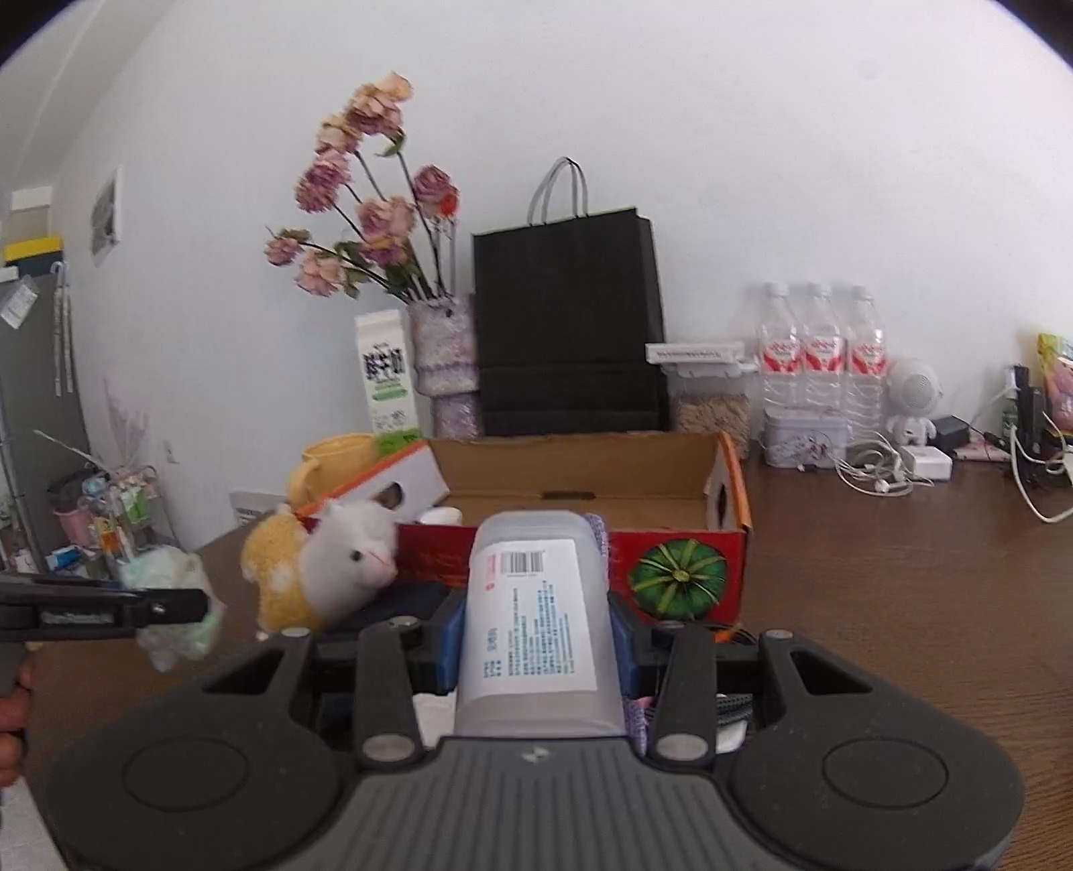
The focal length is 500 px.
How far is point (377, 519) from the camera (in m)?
0.295
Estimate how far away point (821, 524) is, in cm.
40.7
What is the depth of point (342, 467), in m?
0.547
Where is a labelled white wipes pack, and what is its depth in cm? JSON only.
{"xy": [537, 624], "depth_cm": 10.6}
